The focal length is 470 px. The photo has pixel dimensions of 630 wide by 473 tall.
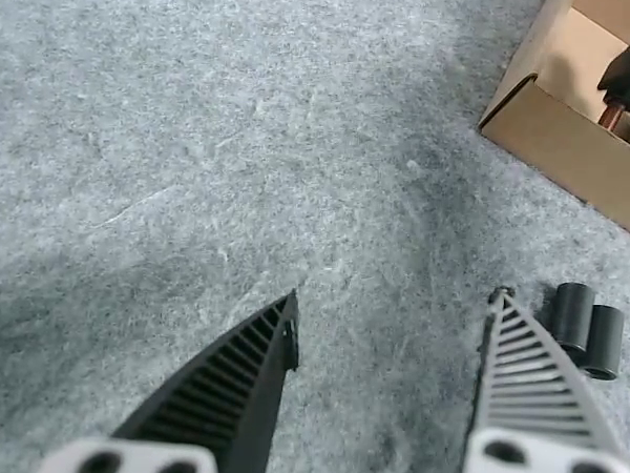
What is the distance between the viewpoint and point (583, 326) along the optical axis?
9.19 inches

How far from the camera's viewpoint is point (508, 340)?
105mm

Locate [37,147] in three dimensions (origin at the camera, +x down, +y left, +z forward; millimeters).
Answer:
(-41, 128, 221)

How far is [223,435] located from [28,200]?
174mm

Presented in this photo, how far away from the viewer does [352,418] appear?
0.21m

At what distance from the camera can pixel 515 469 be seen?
2.74 inches

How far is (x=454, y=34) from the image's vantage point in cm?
30.9

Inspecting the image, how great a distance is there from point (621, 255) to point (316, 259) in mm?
180

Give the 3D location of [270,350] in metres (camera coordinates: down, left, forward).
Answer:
(0.027, 0.010, 0.111)

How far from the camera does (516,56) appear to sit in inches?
11.90

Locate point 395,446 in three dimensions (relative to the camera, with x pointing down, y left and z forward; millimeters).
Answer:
(91, -35, 207)

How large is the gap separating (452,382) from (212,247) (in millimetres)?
129

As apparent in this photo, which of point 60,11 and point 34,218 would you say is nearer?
point 34,218

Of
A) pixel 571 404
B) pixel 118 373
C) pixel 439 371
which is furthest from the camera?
pixel 439 371

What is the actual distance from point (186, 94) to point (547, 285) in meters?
0.22

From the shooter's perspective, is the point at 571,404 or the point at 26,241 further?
the point at 26,241

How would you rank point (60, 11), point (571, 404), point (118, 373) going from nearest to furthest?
point (571, 404), point (118, 373), point (60, 11)

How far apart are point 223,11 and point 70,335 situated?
0.632 ft

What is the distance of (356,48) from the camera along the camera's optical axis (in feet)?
0.94

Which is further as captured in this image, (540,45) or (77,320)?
(540,45)

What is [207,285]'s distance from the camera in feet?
0.70

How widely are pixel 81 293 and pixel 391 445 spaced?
0.15 m

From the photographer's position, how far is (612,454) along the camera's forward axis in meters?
0.07
